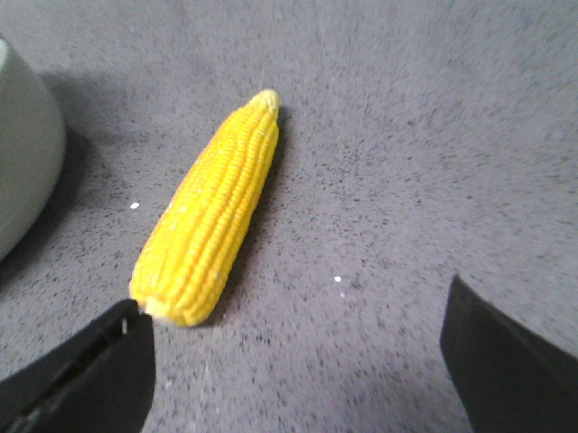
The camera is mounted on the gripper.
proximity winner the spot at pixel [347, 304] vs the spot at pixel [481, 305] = the spot at pixel [481, 305]
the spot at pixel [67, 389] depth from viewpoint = 78 mm
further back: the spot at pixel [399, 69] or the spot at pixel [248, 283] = the spot at pixel [399, 69]
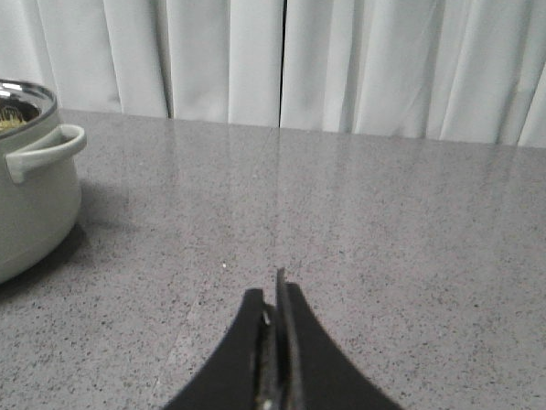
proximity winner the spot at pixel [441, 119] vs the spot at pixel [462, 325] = the spot at pixel [462, 325]
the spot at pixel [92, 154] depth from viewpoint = 644 mm
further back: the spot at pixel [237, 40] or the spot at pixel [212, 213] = the spot at pixel [237, 40]
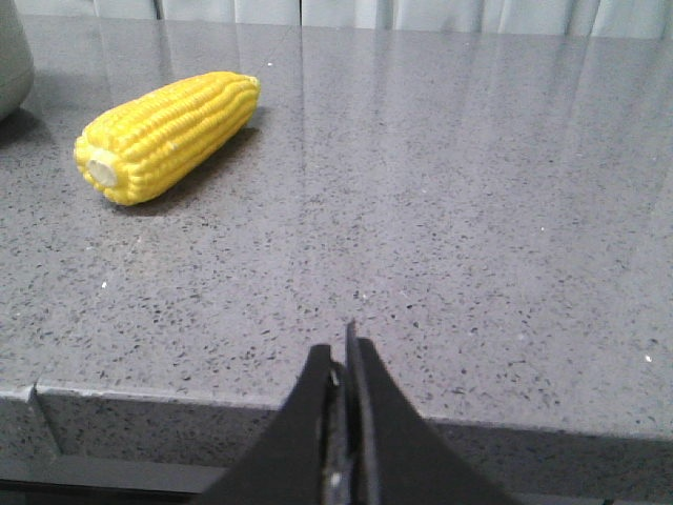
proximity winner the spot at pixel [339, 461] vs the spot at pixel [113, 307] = the spot at pixel [339, 461]
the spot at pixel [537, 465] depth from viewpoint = 183 mm
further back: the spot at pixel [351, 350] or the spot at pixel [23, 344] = the spot at pixel [23, 344]
